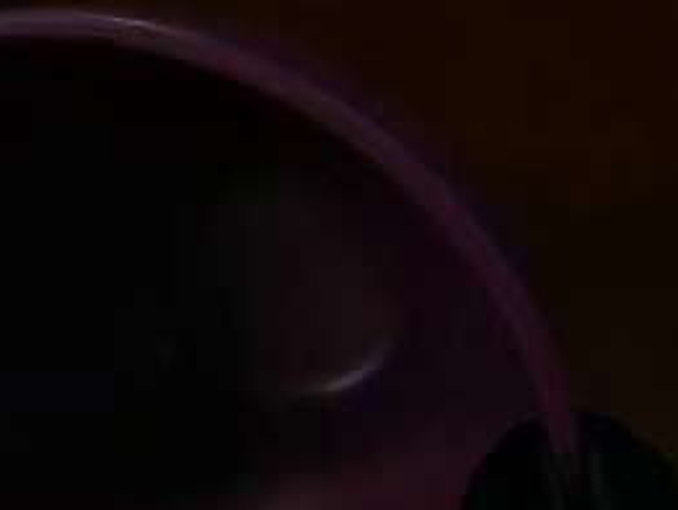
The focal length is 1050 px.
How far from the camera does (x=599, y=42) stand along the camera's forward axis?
0.28m

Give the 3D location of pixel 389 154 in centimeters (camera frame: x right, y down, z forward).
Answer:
(0.4, -0.9, 9.1)

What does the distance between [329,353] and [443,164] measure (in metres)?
0.07

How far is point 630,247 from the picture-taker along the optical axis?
24.0cm

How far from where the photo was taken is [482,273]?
0.10m

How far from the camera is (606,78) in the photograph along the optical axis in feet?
0.89

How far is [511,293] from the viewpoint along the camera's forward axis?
9.5cm

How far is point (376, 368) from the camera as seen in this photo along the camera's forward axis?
0.509 ft

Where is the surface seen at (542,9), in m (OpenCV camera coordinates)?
(0.057, -0.068, 0.292)

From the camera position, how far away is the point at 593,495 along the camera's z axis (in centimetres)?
8.8

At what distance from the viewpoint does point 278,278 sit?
15.8cm

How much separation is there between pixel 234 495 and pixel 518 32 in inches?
6.96

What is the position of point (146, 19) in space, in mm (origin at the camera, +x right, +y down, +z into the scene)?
(-16, -20, 93)

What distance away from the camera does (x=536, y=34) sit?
287 mm
